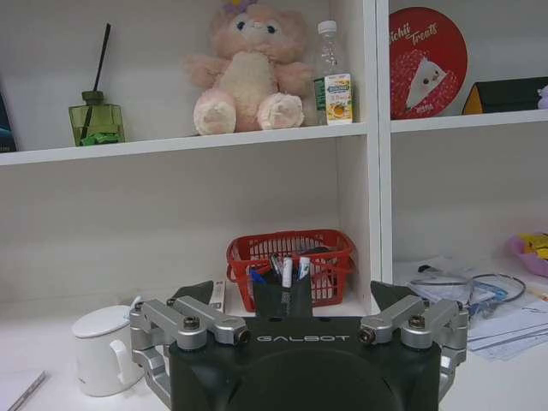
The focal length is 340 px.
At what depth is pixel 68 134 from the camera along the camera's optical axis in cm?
74.5

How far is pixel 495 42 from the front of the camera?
2.401 feet

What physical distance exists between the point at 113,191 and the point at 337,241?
525 millimetres

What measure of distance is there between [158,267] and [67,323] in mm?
216

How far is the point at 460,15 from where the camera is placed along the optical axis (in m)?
0.718

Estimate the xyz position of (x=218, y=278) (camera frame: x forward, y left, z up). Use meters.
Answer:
(0.822, 0.137, -0.166)

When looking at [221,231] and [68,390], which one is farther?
[221,231]

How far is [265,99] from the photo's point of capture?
1.941 feet

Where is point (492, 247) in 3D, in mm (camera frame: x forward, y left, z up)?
(829, -538, -93)

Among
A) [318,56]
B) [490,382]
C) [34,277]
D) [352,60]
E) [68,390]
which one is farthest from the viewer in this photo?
[34,277]

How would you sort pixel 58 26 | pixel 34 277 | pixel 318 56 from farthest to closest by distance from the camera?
pixel 34 277 → pixel 58 26 → pixel 318 56

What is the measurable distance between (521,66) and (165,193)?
2.782 feet

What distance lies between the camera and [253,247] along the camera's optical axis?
79.4cm

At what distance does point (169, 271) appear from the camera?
813 millimetres

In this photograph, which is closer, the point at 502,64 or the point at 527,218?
the point at 502,64

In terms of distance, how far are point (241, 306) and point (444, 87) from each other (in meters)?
0.607

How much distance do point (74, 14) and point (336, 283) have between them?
0.769 meters

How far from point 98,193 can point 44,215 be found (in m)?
0.139

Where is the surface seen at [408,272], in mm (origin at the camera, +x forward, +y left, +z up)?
(718, -285, -133)

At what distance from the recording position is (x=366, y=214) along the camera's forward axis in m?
0.576

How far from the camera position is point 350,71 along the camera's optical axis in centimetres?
58.0

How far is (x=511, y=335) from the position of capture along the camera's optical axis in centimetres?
51.6

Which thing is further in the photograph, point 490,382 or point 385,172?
point 385,172
